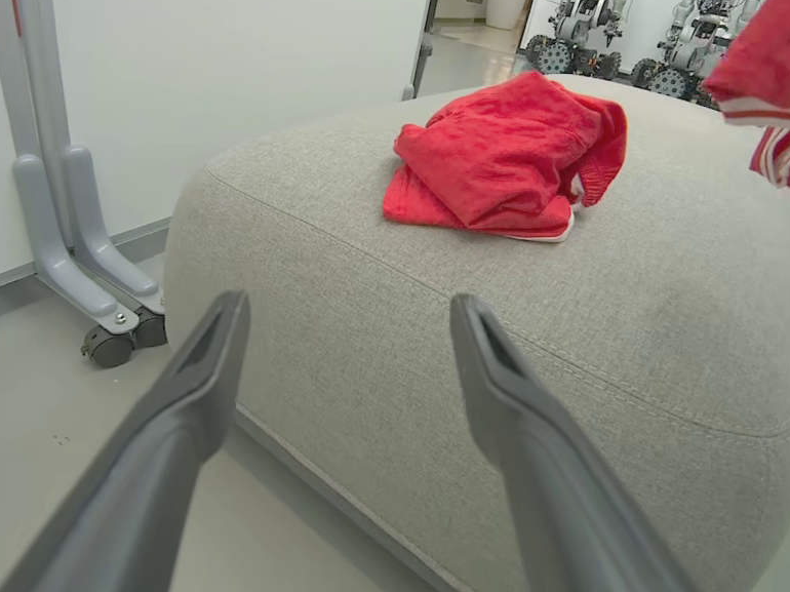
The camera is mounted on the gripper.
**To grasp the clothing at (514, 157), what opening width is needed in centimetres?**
Close to 11.4 cm.

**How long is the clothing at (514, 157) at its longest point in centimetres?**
Roughly 17.0 cm at its longest.

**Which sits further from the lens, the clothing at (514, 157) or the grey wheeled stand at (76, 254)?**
The grey wheeled stand.

